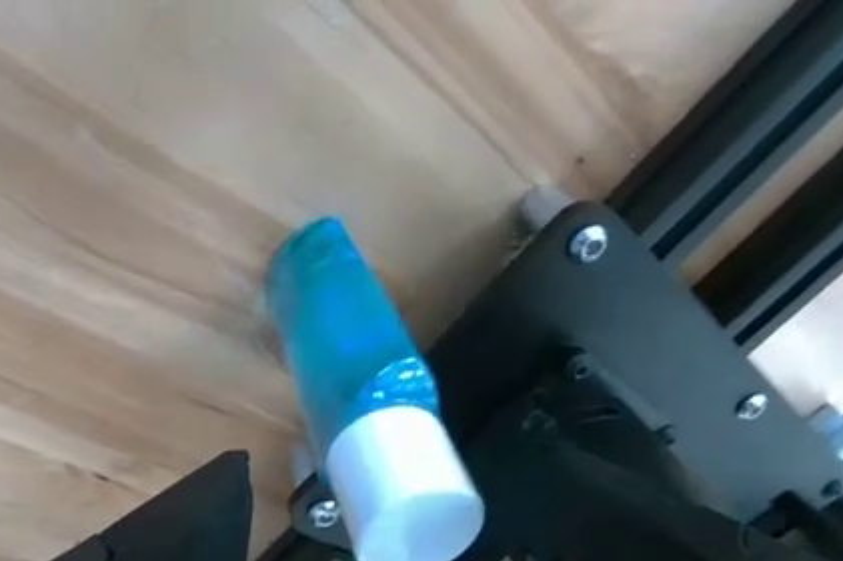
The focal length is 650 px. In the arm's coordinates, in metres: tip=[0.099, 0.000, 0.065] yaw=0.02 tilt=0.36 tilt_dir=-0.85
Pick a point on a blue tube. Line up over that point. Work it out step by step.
Blue tube: pixel (357, 409)
Spot straight below the gripper: (392, 428)
Error right in the picture ≈ -0.005 m
Error up in the picture ≈ 0.002 m
Picture right, in the arm's axes = (cos(yaw), sin(yaw)) = (cos(0.02), sin(0.02)) = (1.000, 0.020)
Picture up, in the arm's axes = (-sin(yaw), cos(yaw)) = (-0.020, 1.000)
Move = error right × picture right + error up × picture up = -0.005 × (1.000, 0.020) + 0.002 × (-0.020, 1.000) = (-0.005, 0.002) m
New position = tip + move = (0.099, 0.000) + (-0.005, 0.002) = (0.094, 0.002) m
Length of the move = √((-0.005)² + 0.002²) = 0.005 m
Lined up before the move (within 0.02 m)? 0.005 < 0.02, so yes
